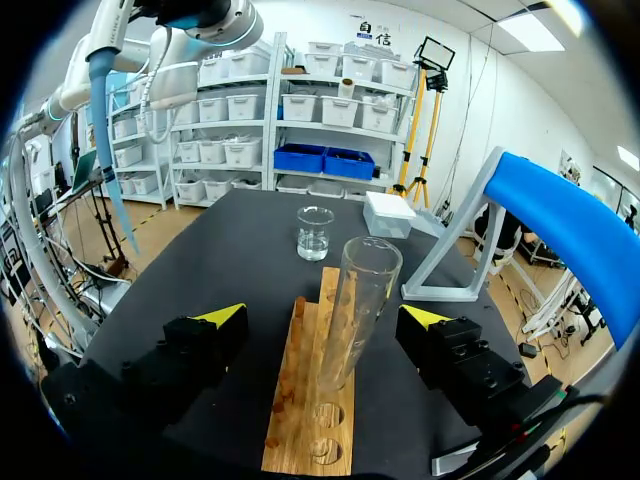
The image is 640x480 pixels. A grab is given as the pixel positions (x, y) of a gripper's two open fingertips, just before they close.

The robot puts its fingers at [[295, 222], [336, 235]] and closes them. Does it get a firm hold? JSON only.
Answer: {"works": true}

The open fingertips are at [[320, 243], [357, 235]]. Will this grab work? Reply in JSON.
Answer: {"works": false, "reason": "slips"}

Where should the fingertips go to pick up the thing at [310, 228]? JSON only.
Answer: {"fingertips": [[291, 227], [337, 231]]}

